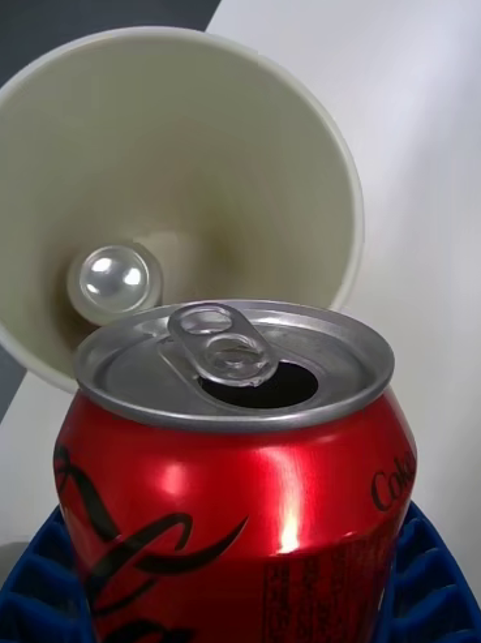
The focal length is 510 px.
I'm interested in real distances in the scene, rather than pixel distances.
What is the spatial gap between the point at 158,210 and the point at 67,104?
0.428 feet

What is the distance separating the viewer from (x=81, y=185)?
361mm

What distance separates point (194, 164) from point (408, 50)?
382mm

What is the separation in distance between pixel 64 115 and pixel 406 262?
14.43 inches

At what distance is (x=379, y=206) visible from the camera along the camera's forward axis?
1.798 ft

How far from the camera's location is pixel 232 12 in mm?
582

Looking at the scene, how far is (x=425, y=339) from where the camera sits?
0.519 m

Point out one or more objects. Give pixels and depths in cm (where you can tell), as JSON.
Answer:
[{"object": "can", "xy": [239, 522]}, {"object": "green bin", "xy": [3, 171], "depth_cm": 28.6}]

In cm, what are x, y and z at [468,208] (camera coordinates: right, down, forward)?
(25.0, -12.4, 56.3)

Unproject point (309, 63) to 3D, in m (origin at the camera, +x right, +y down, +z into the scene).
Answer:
(0.078, -0.292, 0.581)

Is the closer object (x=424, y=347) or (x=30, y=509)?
(x=30, y=509)

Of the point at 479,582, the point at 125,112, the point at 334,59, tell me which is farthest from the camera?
the point at 334,59

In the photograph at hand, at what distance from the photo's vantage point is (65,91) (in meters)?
0.294

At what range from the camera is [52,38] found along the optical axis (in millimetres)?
1431

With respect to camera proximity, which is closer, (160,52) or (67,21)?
(160,52)

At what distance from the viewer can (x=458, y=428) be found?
50.1cm

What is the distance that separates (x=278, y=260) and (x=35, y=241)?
161 millimetres

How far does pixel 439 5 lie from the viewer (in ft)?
2.058
